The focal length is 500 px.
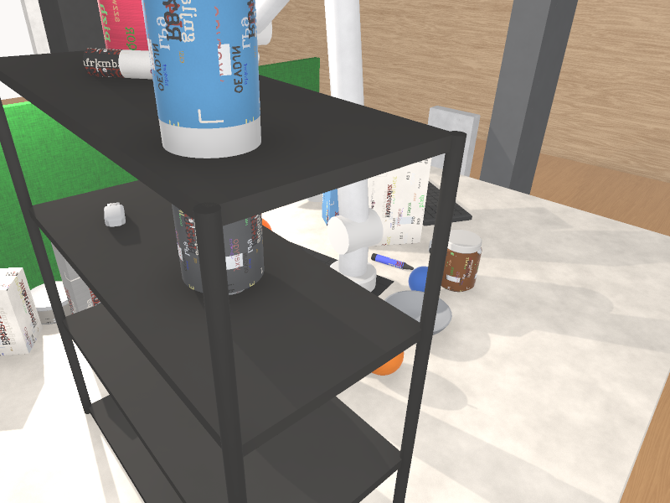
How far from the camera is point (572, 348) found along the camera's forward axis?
0.82 meters

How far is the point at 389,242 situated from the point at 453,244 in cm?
21.3

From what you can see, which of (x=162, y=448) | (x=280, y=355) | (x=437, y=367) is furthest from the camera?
(x=437, y=367)

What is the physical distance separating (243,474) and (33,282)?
115.4 centimetres

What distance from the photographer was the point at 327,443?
0.46m

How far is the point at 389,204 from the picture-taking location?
105.2cm

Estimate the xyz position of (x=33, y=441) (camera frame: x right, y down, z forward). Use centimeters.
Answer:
(-38.2, 24.0, 63.4)

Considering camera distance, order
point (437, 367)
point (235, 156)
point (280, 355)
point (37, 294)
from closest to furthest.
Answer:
1. point (235, 156)
2. point (280, 355)
3. point (437, 367)
4. point (37, 294)

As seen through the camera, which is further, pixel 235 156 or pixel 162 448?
pixel 162 448

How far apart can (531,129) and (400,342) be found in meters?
1.71

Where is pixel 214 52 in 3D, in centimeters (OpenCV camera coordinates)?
(-5.4, -9.0, 22.6)

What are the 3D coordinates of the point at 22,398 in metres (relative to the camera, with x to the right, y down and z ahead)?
(-0.434, 0.204, 0.693)

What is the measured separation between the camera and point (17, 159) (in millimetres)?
498

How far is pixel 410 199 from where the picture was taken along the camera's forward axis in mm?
1057

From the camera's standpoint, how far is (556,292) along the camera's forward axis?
0.96 metres

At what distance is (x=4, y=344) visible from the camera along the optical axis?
754 millimetres

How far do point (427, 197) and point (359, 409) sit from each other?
2.384ft

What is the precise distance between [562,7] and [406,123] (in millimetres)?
1680

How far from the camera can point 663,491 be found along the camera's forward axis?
4.325 ft

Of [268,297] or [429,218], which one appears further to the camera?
[429,218]

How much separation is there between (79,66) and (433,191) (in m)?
1.02

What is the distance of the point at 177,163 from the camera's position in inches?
9.50
